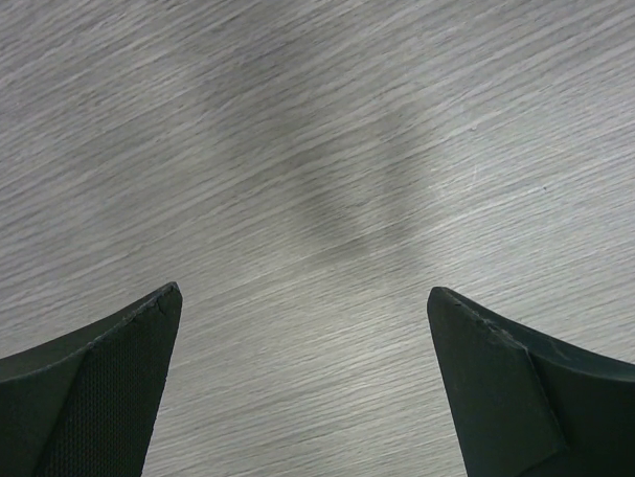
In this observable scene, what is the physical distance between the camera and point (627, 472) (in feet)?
0.204

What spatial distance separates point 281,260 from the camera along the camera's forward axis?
195 millimetres

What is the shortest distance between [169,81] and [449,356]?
151 millimetres

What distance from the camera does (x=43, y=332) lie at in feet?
0.709

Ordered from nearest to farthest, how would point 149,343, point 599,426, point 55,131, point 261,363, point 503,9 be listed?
point 599,426
point 149,343
point 503,9
point 55,131
point 261,363

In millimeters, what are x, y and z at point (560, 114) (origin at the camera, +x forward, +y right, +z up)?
(166, 99, 51)

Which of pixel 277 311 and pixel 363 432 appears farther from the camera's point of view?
pixel 363 432

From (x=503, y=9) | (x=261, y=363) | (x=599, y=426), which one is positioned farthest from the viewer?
(x=261, y=363)

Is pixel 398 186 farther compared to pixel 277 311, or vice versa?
pixel 277 311

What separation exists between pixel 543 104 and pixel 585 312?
0.335ft

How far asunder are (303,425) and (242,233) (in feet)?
0.380

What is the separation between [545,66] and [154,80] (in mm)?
158

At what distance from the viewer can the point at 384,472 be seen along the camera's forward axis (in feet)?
0.775

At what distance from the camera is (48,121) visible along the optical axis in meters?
0.178

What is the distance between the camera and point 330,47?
16.3cm

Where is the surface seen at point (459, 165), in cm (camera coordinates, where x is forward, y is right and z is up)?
(17.6, 6.1, 3.1)

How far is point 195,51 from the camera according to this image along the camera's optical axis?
16.6cm

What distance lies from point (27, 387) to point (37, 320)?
0.177m

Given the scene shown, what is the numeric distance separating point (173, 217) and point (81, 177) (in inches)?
1.77

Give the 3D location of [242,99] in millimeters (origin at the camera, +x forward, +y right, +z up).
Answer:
(171, -31, 58)

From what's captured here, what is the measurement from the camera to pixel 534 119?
0.551 feet

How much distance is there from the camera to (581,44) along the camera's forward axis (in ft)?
0.517

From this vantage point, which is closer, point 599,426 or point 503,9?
point 599,426
